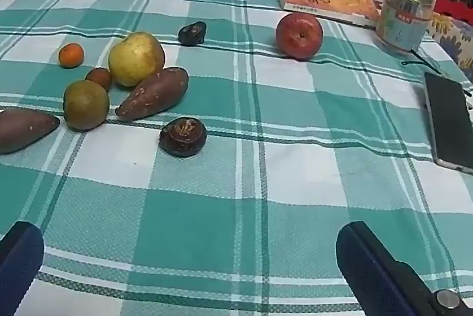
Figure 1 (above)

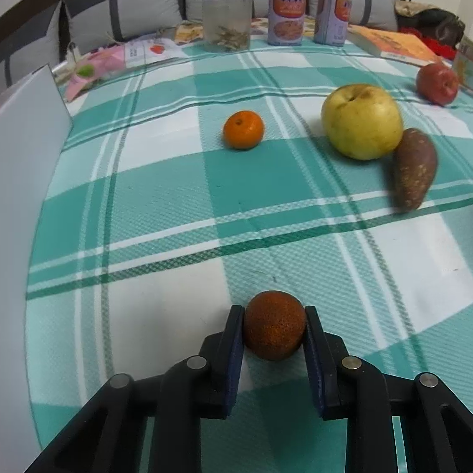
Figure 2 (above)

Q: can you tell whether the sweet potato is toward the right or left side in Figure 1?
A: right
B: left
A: B: left
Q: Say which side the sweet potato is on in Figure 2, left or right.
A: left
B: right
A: B: right
